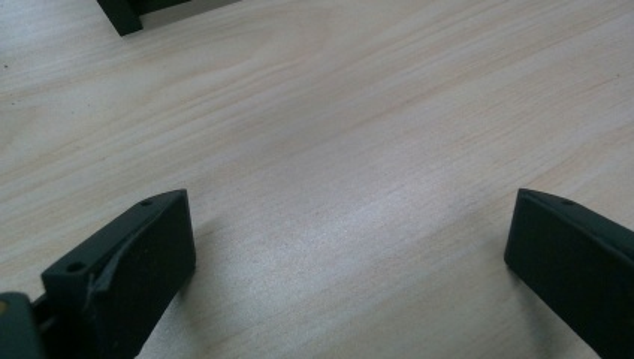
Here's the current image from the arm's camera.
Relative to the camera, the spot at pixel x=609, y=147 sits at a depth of 11.6 cm.
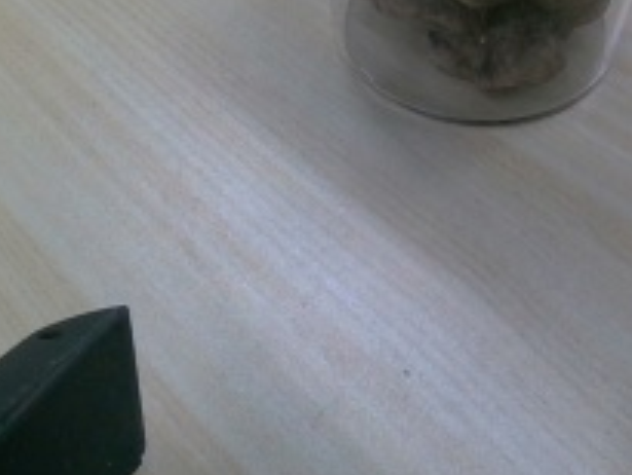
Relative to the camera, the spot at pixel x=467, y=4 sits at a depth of 11.7 cm.
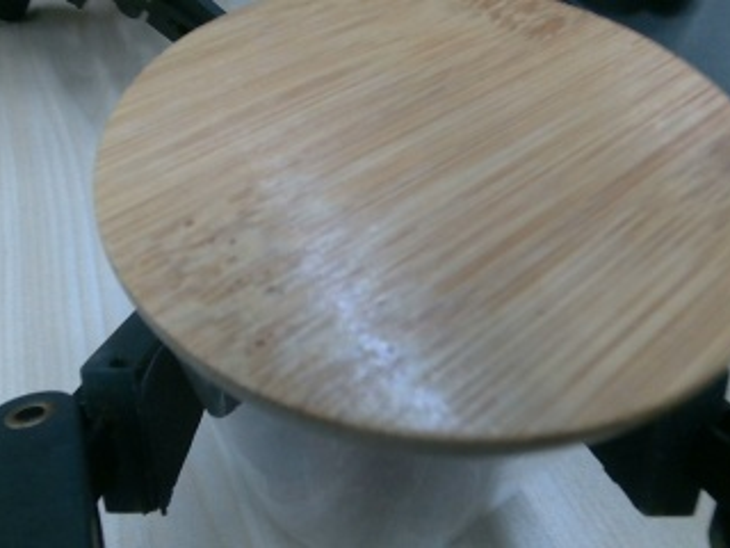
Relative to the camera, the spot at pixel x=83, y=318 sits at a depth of 14.1 cm.
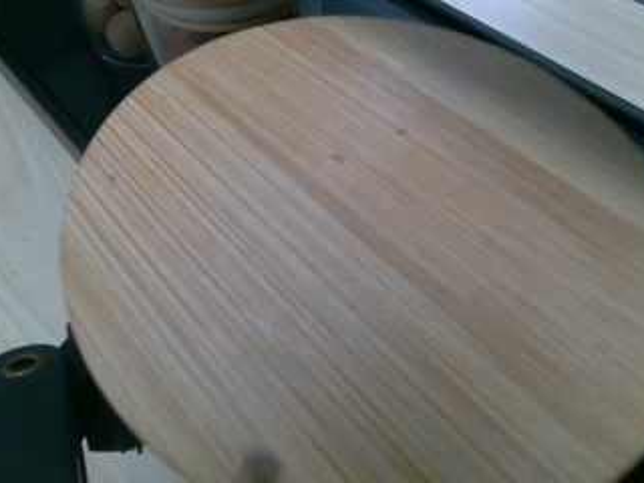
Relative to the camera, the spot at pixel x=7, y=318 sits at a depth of 15.9 cm.
